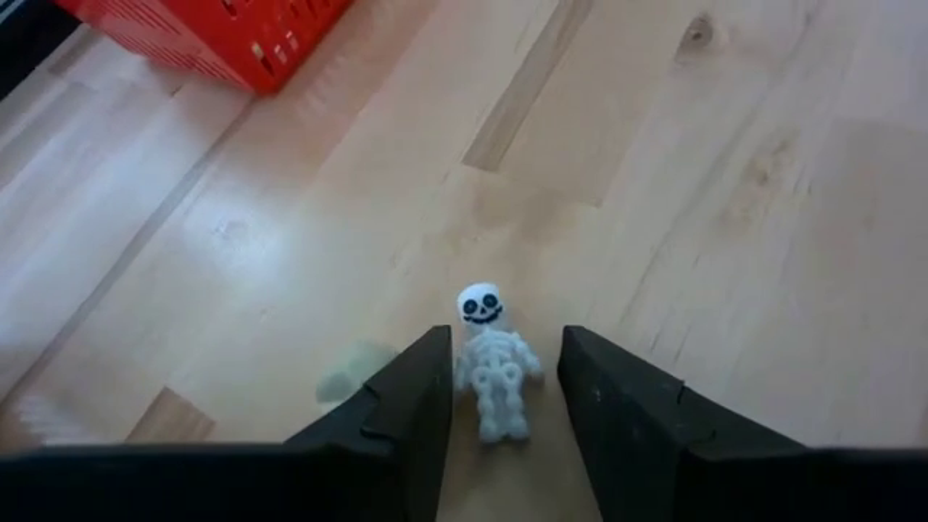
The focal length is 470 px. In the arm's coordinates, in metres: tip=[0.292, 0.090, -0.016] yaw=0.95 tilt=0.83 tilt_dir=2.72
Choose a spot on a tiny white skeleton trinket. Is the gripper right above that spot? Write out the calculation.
Tiny white skeleton trinket: pixel (493, 373)
Where the gripper would land: (511, 347)
Gap right in the picture ≈ -0.003 m
Gap up in the picture ≈ -0.008 m
Picture right, in the arm's axes = (cos(yaw), sin(yaw)) = (cos(0.95), sin(0.95)) = (0.582, 0.813)
Picture up, in the arm's axes = (-sin(yaw), cos(yaw)) = (-0.813, 0.582)
Move = gap right * picture right + gap up * picture up = -0.003 * (0.582, 0.813) + (-0.008) * (-0.813, 0.582) = (0.005, -0.007) m
Goal = tip + move = (0.292, 0.090) + (0.005, -0.007) = (0.297, 0.083) m
Distance to move = sqrt(0.005^2 + (-0.007)^2) = 0.009 m
Lined up (within 0.02 m)? 0.009 < 0.02, so yes
